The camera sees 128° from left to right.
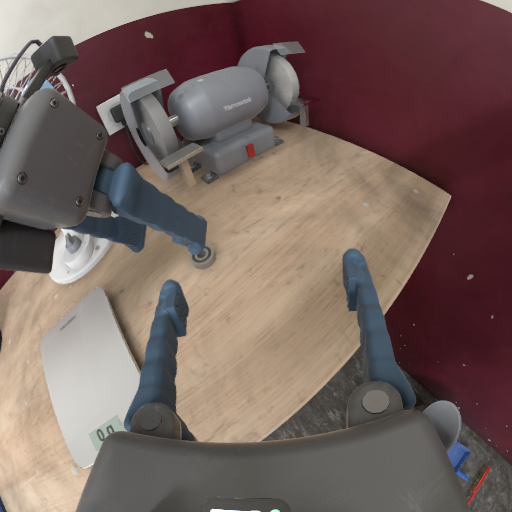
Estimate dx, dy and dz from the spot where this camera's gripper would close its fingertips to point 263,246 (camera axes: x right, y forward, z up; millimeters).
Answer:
(6, 131, 33)

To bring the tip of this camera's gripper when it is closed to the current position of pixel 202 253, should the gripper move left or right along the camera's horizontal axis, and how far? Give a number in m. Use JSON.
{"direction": "left", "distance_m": 0.078}

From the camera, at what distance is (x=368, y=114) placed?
0.379 m

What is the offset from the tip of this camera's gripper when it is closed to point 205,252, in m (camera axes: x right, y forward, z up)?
(-0.073, 0.131, 0.025)

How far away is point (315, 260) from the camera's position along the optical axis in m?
0.282

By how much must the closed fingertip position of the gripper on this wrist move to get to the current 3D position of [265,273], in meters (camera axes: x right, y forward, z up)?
(0.007, 0.106, -0.001)

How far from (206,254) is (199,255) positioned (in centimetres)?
1.5

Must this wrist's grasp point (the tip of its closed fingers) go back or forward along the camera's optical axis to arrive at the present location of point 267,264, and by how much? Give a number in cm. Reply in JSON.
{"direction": "forward", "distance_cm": 11.4}

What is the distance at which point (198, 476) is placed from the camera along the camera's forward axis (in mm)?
36

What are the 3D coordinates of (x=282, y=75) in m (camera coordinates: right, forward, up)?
(0.054, 0.363, 0.365)

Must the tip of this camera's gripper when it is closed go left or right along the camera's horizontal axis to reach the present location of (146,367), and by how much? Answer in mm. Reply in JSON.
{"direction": "left", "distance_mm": 56}

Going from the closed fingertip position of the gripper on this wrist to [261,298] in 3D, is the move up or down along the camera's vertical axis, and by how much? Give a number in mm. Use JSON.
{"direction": "down", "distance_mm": 29}

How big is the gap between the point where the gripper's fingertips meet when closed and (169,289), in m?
0.070

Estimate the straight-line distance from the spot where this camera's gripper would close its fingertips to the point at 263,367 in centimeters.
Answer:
10.2

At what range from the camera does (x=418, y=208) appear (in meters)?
0.309

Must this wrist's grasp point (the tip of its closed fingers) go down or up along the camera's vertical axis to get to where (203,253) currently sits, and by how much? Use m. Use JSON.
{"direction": "up", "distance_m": 0.024}

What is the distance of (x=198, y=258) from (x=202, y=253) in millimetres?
15

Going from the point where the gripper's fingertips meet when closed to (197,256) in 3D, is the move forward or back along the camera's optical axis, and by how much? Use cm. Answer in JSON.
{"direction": "forward", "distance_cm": 12.6}

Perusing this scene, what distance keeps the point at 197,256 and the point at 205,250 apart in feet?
0.044

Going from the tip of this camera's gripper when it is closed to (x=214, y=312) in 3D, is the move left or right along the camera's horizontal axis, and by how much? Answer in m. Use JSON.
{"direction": "left", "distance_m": 0.053}
